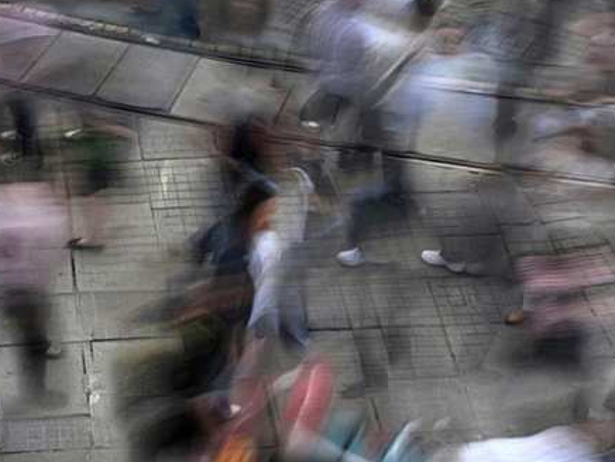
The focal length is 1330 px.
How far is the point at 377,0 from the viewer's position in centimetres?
1016

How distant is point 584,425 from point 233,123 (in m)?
3.14

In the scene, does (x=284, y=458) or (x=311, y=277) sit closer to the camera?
(x=284, y=458)

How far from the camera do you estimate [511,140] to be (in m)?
10.8

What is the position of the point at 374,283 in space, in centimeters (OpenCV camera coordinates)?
(48, 38, 960)

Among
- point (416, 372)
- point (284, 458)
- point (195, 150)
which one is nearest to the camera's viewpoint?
point (284, 458)

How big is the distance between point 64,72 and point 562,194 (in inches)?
164

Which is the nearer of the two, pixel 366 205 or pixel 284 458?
pixel 284 458

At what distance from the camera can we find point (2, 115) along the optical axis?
10415 mm

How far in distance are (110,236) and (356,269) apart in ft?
5.97

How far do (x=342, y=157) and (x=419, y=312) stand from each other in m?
1.61

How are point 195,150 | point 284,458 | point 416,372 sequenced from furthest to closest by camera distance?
1. point 195,150
2. point 416,372
3. point 284,458

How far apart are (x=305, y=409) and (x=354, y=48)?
3641 millimetres

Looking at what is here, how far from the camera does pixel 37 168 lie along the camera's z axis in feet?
33.2

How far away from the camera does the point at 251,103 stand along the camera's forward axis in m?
11.2

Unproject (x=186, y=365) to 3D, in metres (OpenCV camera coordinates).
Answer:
(-0.70, 0.78, 7.73)

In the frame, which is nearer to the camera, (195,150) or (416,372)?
(416,372)

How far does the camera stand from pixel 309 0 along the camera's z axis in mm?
12728

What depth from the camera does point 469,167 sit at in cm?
1068

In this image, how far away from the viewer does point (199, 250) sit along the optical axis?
8.96 meters

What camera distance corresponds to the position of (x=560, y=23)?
1240 cm

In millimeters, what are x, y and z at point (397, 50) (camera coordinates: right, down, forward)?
(632, -1288, 9718)

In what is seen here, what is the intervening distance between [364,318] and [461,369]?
0.78 meters
